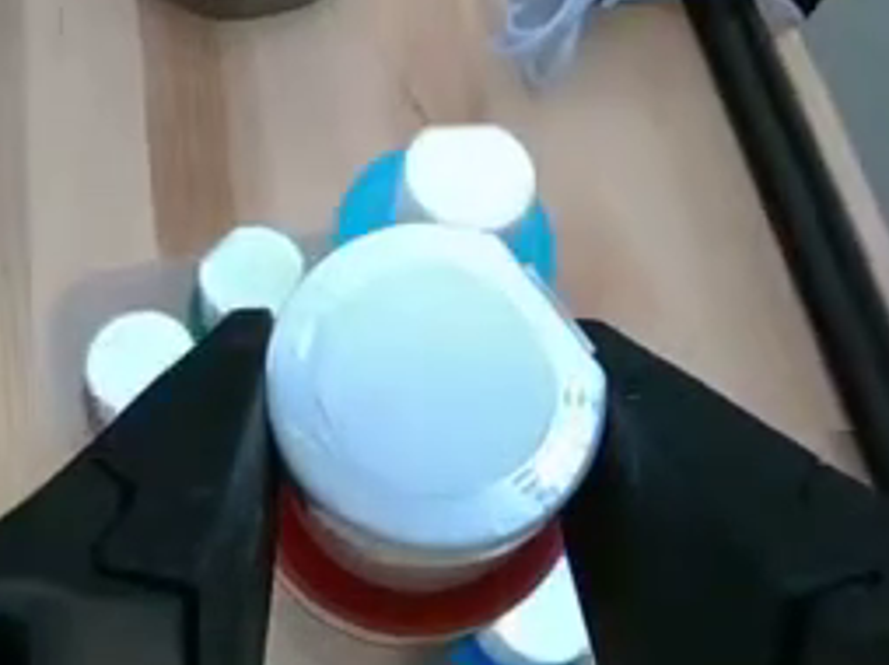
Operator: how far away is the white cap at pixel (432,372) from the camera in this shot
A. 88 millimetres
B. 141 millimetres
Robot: A
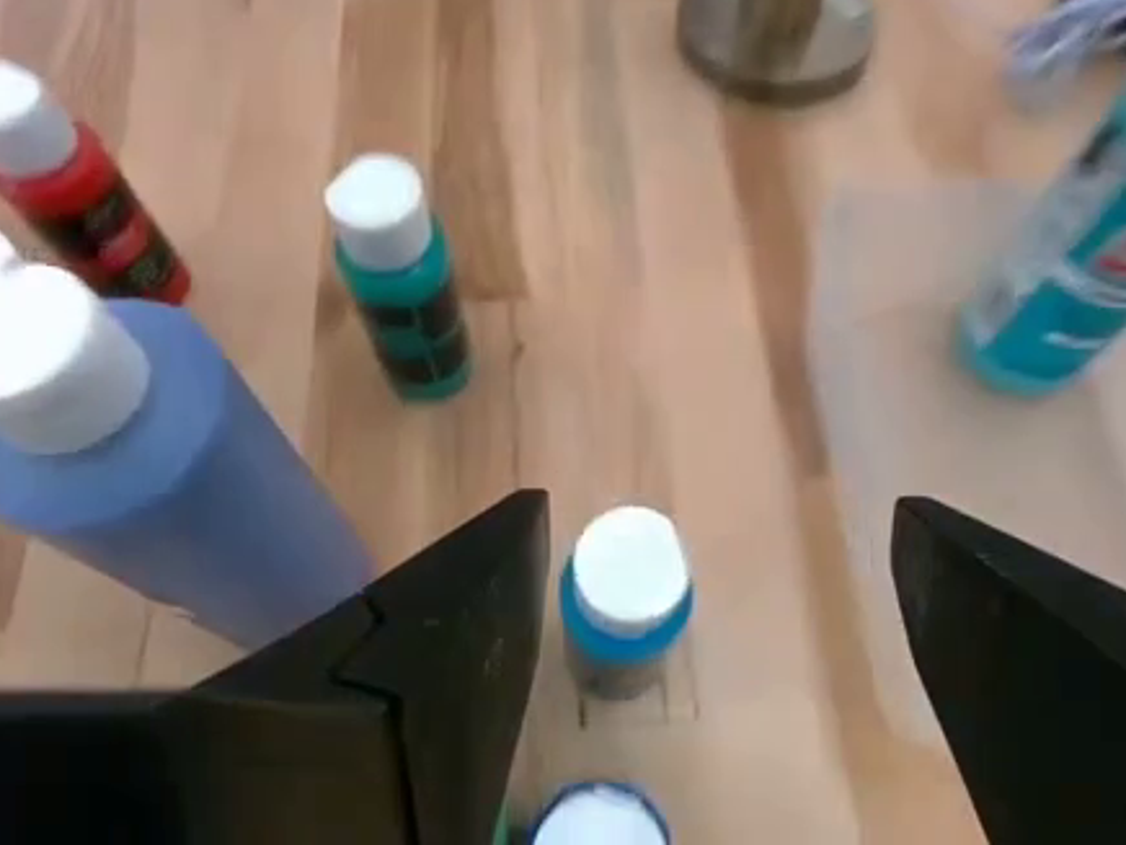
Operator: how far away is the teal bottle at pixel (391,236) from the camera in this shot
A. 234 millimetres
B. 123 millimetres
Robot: A
